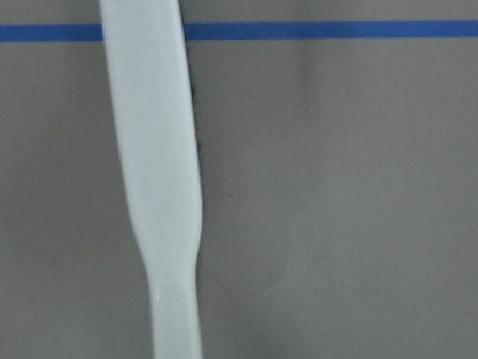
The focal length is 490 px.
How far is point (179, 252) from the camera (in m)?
0.29
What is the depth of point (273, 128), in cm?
29.9
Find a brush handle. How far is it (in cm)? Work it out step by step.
Pixel: (177, 348)
Edge pixels: (153, 336), (198, 333)
Apparent span = √((198 − 153)² + (336 − 333)²) = 45 px
Real span ≈ 2.8 cm
Distance from the camera = focal length × real span / apparent span = 490 × 2.8 / 45 = 30.5 cm
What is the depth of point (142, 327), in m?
0.31
